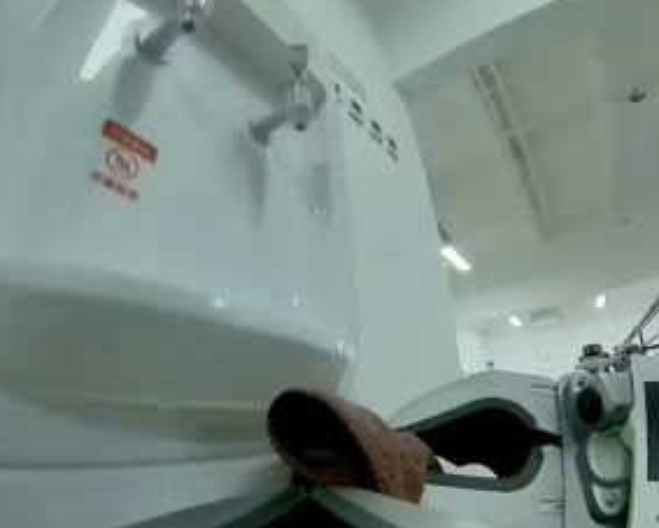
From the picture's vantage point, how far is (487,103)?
3.511 meters

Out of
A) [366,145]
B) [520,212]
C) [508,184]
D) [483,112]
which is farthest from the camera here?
[520,212]

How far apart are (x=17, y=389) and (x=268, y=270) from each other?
0.581 feet

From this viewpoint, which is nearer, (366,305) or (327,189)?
(327,189)

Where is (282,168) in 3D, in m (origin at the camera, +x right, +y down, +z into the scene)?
(-0.039, -0.082, 0.299)

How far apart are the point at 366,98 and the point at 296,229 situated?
1.360 meters

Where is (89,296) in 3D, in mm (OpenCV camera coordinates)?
(-67, 7, 86)

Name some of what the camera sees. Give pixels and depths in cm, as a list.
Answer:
- red label (124, 154): 17.5 cm

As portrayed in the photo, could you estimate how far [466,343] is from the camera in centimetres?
700.0

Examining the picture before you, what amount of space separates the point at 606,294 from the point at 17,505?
300.83 inches

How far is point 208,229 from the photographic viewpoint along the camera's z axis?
21.1 centimetres

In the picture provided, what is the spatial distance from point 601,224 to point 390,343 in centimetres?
641.0

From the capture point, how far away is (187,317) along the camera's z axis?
10.7cm

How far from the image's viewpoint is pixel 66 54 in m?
0.151

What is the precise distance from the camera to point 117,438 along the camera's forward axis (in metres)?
0.097

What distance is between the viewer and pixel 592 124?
3.643 m

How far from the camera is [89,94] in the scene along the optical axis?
0.163 m

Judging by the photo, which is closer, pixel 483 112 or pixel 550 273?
pixel 483 112
